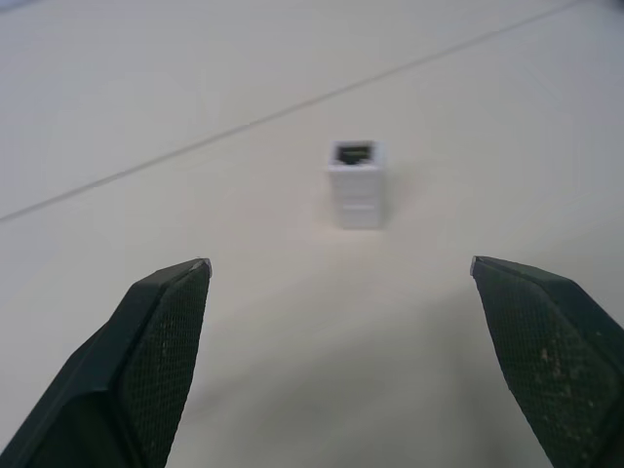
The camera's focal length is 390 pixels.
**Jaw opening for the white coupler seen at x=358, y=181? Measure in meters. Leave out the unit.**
0.021

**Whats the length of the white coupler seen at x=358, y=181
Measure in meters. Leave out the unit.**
0.036

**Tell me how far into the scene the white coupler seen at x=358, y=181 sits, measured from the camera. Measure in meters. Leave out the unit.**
0.146

